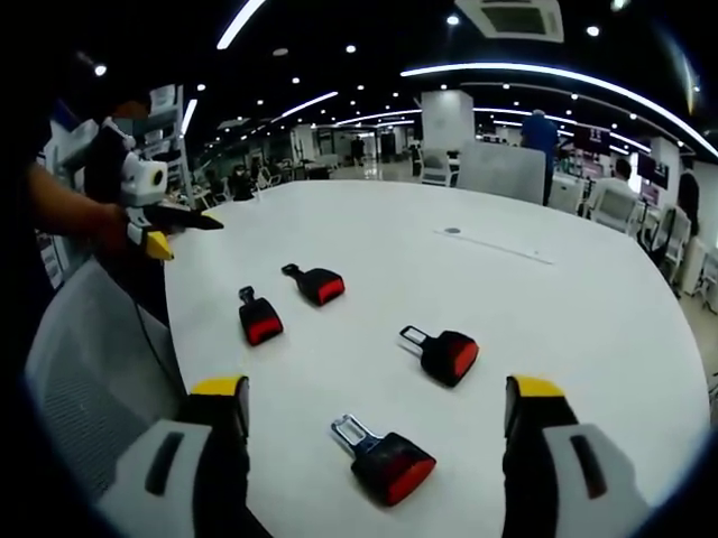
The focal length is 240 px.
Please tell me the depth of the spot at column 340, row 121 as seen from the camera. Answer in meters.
5.799 m
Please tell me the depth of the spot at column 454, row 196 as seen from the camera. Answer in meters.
0.901 m
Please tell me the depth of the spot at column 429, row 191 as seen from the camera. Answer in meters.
1.022 m
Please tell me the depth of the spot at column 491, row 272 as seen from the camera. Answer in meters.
0.375 m
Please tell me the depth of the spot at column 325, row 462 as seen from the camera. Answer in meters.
0.147 m
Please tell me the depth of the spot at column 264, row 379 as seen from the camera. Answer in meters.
0.224 m
